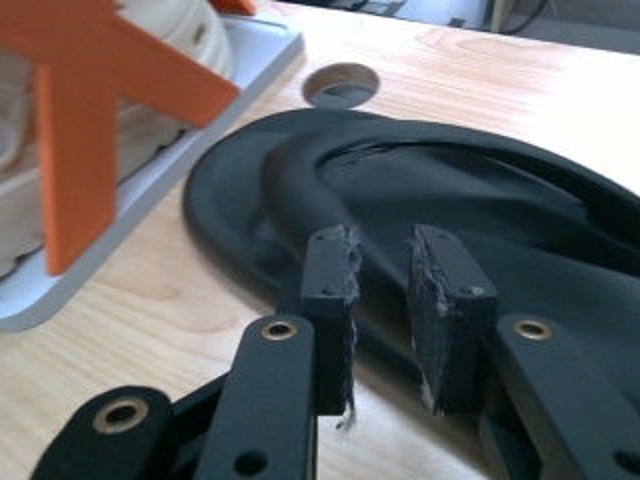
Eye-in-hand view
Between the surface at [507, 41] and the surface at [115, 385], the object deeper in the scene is the surface at [507, 41].
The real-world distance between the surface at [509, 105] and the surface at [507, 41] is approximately 6.7 cm.
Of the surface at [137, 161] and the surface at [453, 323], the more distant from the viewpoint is the surface at [137, 161].
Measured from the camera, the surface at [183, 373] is 18.0 cm away.
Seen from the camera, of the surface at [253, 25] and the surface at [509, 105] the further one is the surface at [253, 25].
